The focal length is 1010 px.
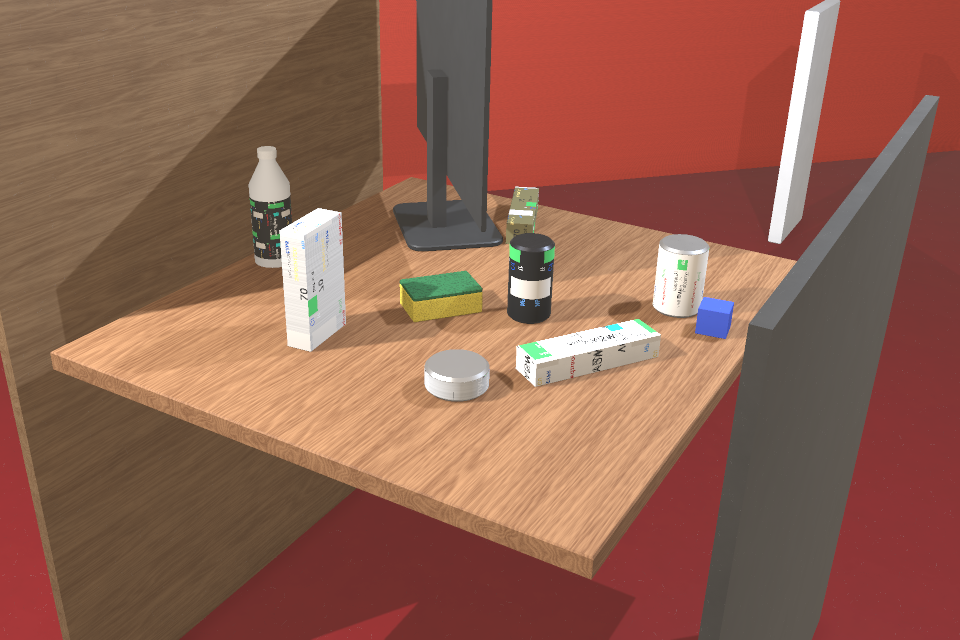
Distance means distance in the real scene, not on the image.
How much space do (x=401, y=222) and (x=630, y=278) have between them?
44.0cm

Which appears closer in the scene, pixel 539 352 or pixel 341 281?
pixel 539 352

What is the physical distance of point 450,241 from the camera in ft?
5.77

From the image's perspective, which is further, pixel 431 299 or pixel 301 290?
pixel 431 299

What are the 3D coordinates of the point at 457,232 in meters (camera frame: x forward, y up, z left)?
(1.796, 0.155, 0.040)

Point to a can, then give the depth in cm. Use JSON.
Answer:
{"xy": [680, 275], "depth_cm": 149.9}

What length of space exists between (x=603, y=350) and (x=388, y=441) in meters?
0.33

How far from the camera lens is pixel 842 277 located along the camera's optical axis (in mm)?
1106

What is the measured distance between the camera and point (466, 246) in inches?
69.01

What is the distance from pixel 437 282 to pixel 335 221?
20.5 cm

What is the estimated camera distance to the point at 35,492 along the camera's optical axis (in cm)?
154.6

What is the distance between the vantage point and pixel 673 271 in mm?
1501

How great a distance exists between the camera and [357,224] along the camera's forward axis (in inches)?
72.71

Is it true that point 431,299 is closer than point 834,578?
Yes

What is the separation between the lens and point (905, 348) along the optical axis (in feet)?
10.04

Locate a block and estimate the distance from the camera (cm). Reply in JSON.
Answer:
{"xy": [714, 317], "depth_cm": 146.7}

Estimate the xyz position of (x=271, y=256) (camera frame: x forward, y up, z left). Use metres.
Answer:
(1.656, 0.104, 0.342)

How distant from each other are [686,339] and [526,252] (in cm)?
26.6

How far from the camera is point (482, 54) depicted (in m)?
1.45
